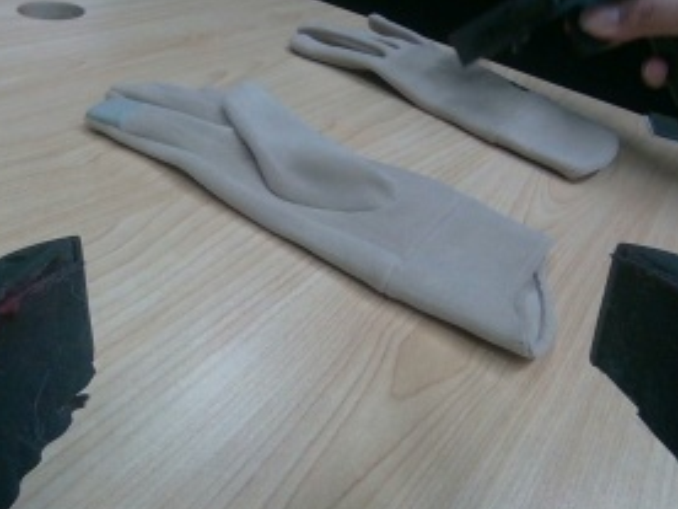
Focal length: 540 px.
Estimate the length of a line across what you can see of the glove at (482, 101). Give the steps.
Real span ≈ 23.9 cm
Edge pixels: (318, 25), (610, 161)
Span in pixels = sqrt((610 - 318)^2 + (161 - 25)^2) = 322 px
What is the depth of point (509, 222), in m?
0.251
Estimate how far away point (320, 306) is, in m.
0.200
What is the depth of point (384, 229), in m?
0.235
